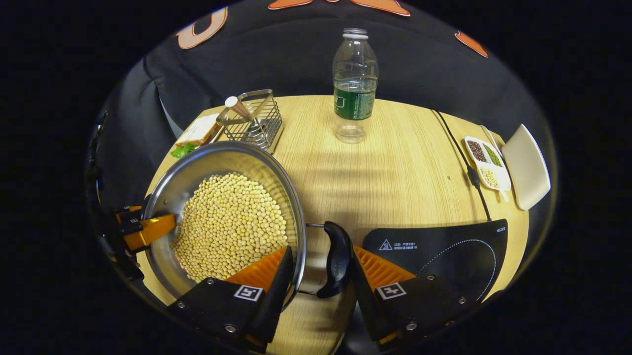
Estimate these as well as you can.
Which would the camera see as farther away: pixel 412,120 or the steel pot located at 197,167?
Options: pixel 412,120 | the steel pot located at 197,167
pixel 412,120

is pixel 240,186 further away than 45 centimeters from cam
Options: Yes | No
No

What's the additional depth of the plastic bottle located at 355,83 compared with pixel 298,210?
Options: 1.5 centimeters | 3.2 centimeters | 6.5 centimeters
3.2 centimeters

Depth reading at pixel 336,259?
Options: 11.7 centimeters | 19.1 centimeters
11.7 centimeters

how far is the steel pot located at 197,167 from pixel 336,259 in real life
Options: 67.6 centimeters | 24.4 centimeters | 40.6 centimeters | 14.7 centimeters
24.4 centimeters

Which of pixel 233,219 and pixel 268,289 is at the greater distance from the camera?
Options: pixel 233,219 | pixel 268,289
pixel 233,219

